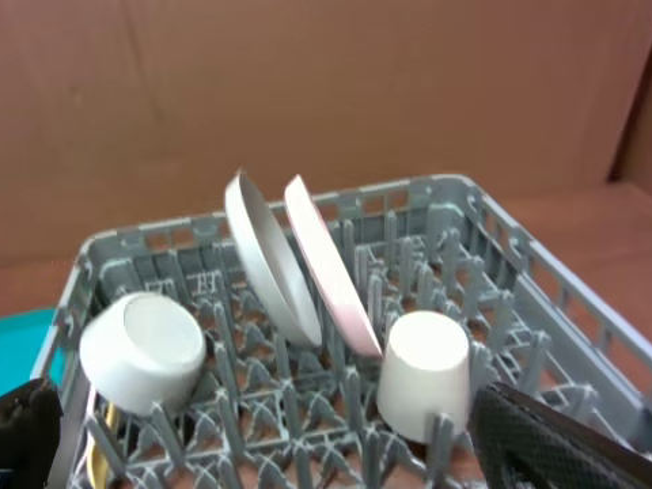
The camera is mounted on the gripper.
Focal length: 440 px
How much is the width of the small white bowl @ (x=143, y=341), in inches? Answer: The small white bowl @ (x=143, y=341): about 4.2 in.
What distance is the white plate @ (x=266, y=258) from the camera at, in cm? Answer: I'd say 35.1 cm.
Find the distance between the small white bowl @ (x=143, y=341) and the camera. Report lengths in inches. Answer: Somewhere near 14.8 in.
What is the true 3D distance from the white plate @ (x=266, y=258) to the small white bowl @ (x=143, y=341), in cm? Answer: roughly 12.9 cm
